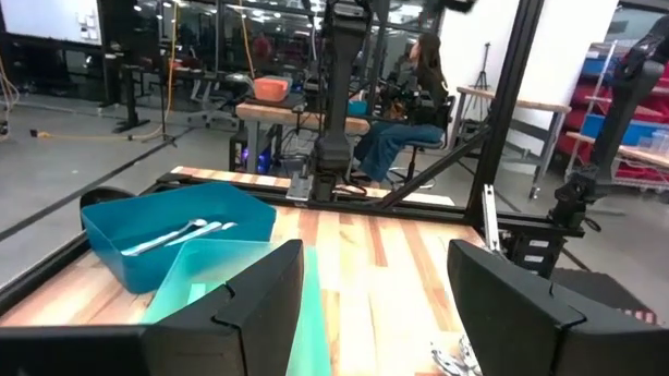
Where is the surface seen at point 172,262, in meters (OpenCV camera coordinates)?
(-0.222, 0.102, 0.486)

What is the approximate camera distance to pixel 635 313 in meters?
1.97

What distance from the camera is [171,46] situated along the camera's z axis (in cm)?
363.5

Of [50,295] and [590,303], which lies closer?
[590,303]

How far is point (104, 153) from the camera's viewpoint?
3.31 meters

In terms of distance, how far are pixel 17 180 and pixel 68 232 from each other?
1.00 meters

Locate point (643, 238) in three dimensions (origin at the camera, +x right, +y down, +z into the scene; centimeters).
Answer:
(283.2, 45.9, 312.1)

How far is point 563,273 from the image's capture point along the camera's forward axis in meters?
2.32

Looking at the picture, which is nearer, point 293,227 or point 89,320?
point 89,320

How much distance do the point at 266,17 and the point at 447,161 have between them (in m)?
4.11

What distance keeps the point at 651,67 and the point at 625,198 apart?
4.59 metres

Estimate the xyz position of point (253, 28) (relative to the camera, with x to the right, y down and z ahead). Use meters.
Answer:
(-0.966, -1.898, 4.255)

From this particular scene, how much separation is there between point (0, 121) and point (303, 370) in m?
4.45

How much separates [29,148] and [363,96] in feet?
10.08

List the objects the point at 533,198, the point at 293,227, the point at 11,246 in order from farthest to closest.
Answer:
1. the point at 533,198
2. the point at 11,246
3. the point at 293,227

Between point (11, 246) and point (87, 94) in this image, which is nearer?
point (11, 246)

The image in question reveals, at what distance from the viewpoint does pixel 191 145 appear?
12.544 ft

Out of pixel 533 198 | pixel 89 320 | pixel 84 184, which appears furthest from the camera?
pixel 533 198

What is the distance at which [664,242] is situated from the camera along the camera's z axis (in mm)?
3064

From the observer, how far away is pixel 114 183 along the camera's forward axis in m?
2.73

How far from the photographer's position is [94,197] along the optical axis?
2.160ft

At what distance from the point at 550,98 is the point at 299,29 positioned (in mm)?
2967

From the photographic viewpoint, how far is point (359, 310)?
501 millimetres
